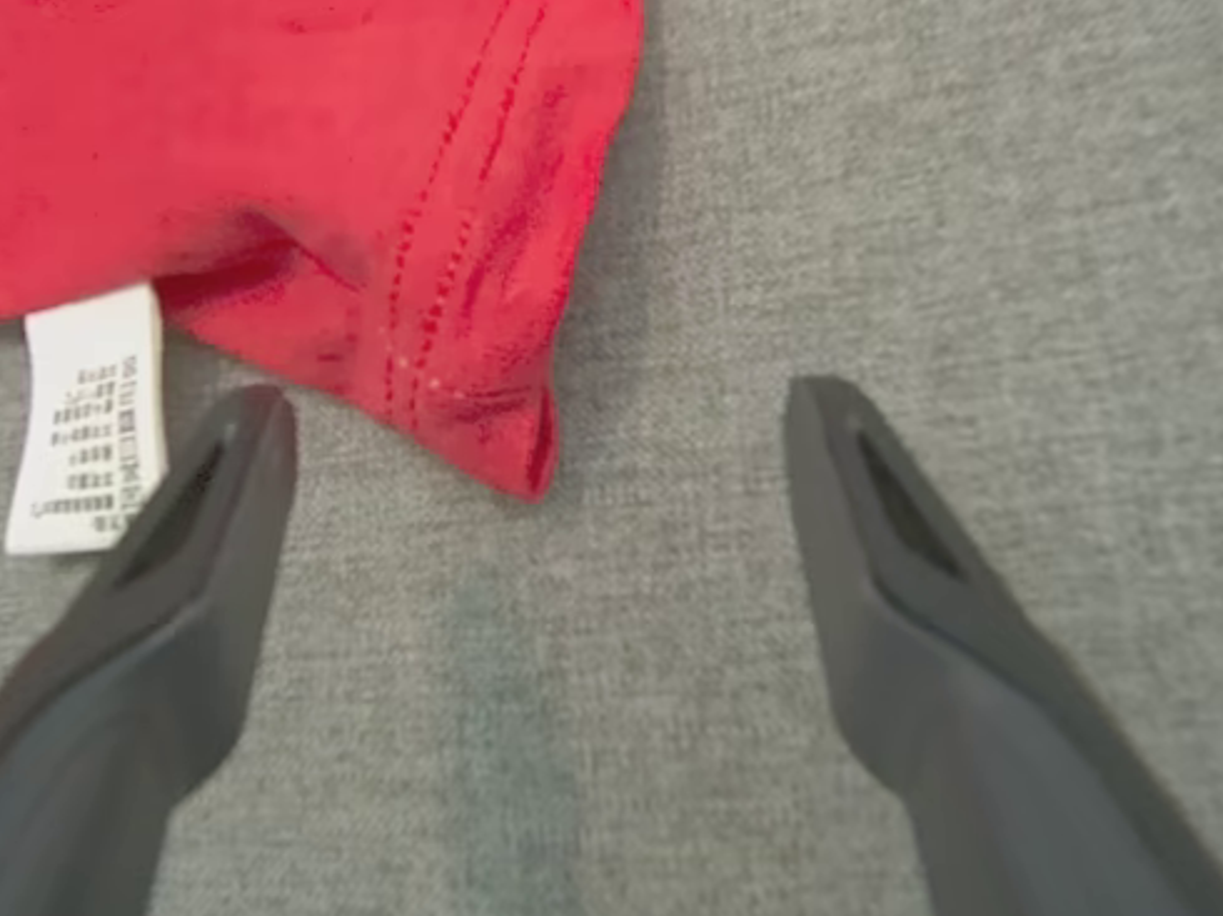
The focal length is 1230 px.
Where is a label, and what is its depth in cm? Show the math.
Location: (88, 415)
Endpoints: (82, 551), (105, 295)
Apparent span = √((105 − 82)² + (551 − 295)²) = 257 px
Physical span ≈ 3.4 cm
Distance = focal length × physical span ÷ apparent span = 1230 × 3.4 ÷ 257 = 16.3 cm
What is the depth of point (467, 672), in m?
0.130
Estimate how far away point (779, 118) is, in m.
0.136
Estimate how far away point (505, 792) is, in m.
0.125
